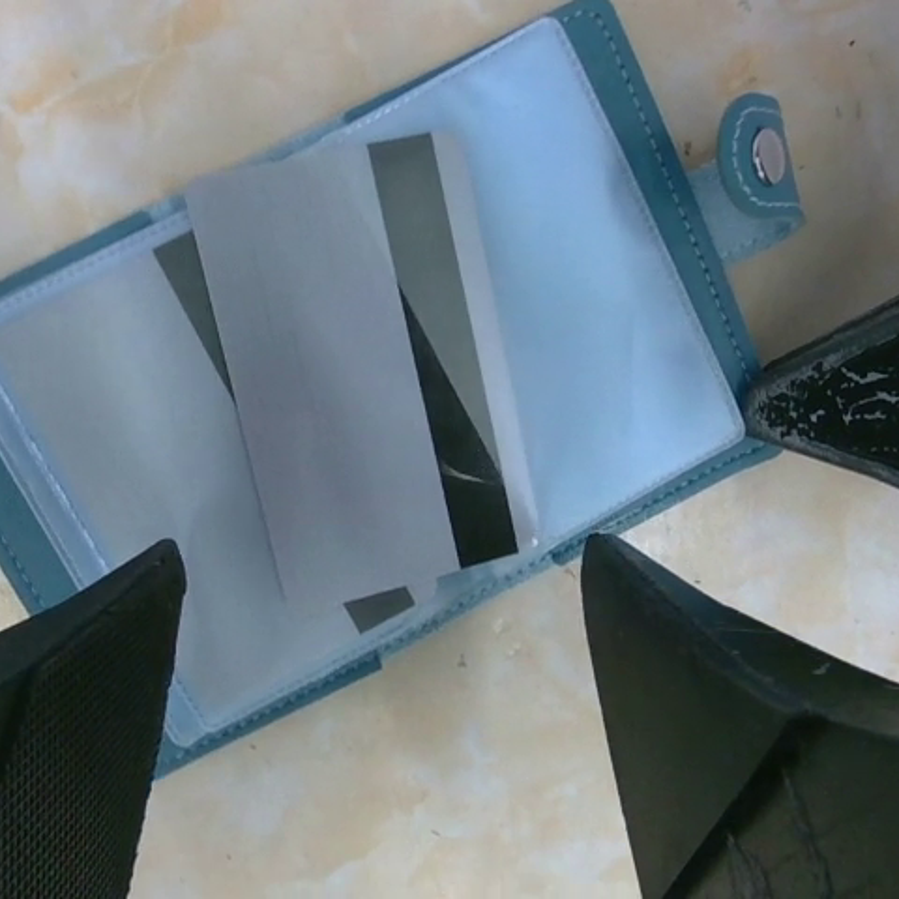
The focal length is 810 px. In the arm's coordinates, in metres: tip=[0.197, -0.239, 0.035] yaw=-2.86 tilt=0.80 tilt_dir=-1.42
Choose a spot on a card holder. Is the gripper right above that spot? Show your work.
Card holder: at (62, 375)
Going straight down, the gripper lands at: (378, 539)
Error right in the image ≈ -0.062 m
Error up in the image ≈ 0.033 m
Image right, in the arm's axes = (cos(yaw), sin(yaw)) = (cos(-2.86), sin(-2.86)) = (-0.961, -0.278)
Image up, in the arm's axes = (-sin(yaw), cos(yaw)) = (0.278, -0.961)
Move = error right · image right + error up · image up = -0.062 · (-0.961, -0.278) + 0.033 · (0.278, -0.961) = (0.069, -0.014) m
Goal = tip + move = (0.197, -0.239) + (0.069, -0.014) = (0.266, -0.253) m
Distance to move = √(0.069² + (-0.014)²) = 0.070 m
Lined up (within 0.02 m)? 0.070 ≥ 0.02, so no
